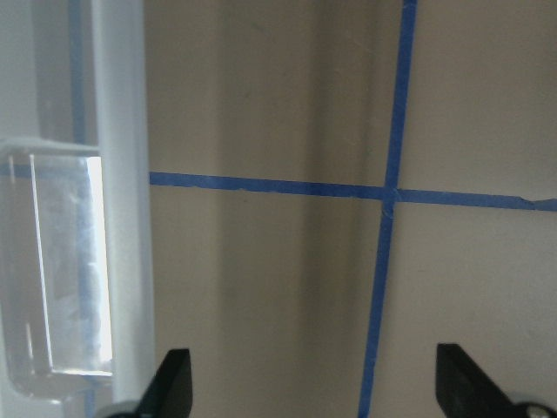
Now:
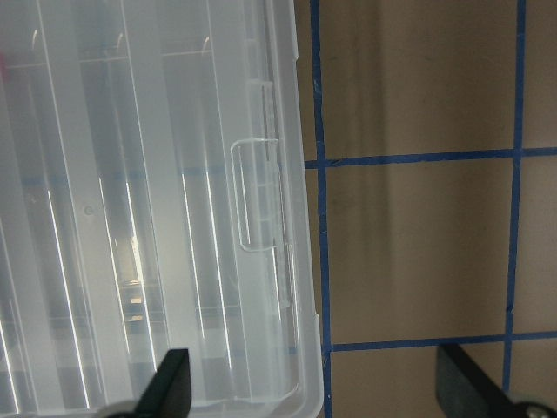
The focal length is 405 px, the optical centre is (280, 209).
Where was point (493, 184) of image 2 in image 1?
[348, 236]
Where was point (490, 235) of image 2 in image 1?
[339, 312]
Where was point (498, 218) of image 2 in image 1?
[353, 288]
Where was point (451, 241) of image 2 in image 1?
[279, 314]
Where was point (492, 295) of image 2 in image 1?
[336, 398]
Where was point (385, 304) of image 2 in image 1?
hidden
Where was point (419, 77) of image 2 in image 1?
[242, 55]
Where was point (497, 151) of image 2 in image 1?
[358, 187]
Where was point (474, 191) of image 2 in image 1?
[319, 244]
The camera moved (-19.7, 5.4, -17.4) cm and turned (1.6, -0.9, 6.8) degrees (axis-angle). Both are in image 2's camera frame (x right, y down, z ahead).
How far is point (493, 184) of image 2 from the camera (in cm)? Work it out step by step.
Same point in image 1: (348, 236)
Lens distortion: small
Without the rotation = (348, 236) rotated by (-1.6, 0.9, -6.8) degrees = (358, 239)
Parallax in x = 358 - 493 = -135 px
Pixels from centre = 358 - 280 = 78 px
Depth = (focal length * move right - pixels from centre * move ahead) / parallax = (405 * (-19.7) - 78 * (-17.4)) / (-135) = (-7978.5 - (-1357.2)) / (-135) = -6621.3 / (-135) = 49.0 cm
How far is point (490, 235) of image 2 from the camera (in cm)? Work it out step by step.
Same point in image 1: (339, 312)
Lens distortion: small
Without the rotation = (339, 312) rotated by (-1.6, 0.9, -6.8) degrees = (359, 316)
Parallax in x = 359 - 490 = -131 px
Pixels from centre = 359 - 280 = 79 px
Depth = (focal length * move right - pixels from centre * move ahead) / parallax = (405 * (-19.7) - 79 * (-17.4)) / (-131) = (-7978.5 - (-1374.6)) / (-131) = -6603.9 / (-131) = 50.4 cm
